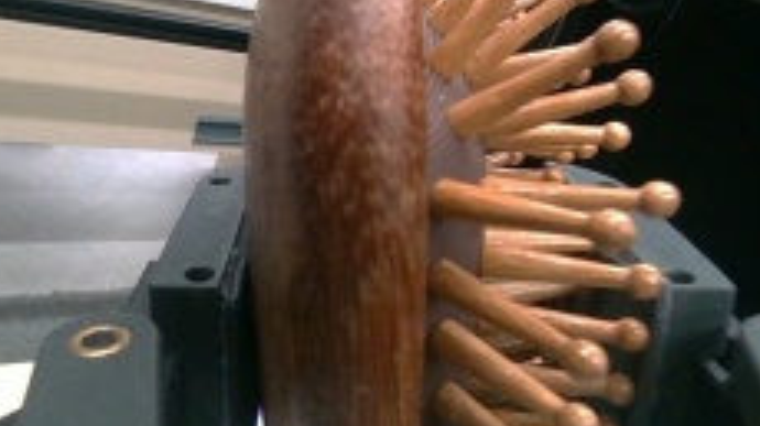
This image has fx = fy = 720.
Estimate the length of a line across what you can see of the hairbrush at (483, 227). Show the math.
Actual span ~ 4.3 cm
Endpoints: (249, 227), (632, 227)
Span in the image = 632 - 249 = 383 px
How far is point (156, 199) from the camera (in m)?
2.017
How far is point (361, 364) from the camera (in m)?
0.068
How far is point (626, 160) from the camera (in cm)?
150.8
